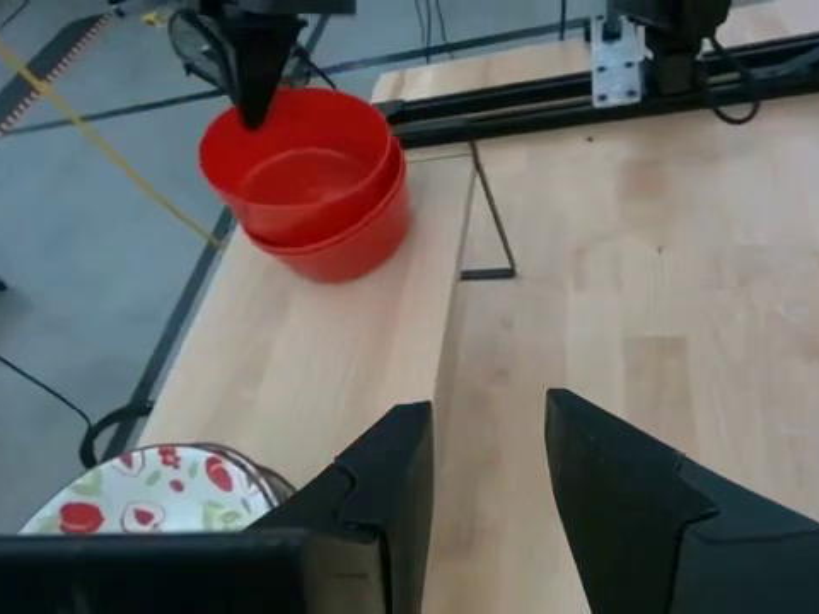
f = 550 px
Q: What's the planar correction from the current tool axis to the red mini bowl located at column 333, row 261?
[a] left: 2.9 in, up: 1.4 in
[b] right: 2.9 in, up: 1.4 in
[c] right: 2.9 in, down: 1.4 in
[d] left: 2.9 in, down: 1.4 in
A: [d]
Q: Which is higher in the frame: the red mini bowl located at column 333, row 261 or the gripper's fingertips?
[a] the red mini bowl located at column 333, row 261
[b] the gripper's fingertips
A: [a]
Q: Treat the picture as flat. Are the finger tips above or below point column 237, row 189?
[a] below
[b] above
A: [a]
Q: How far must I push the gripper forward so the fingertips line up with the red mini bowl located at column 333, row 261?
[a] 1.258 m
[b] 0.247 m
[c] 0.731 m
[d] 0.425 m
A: [b]
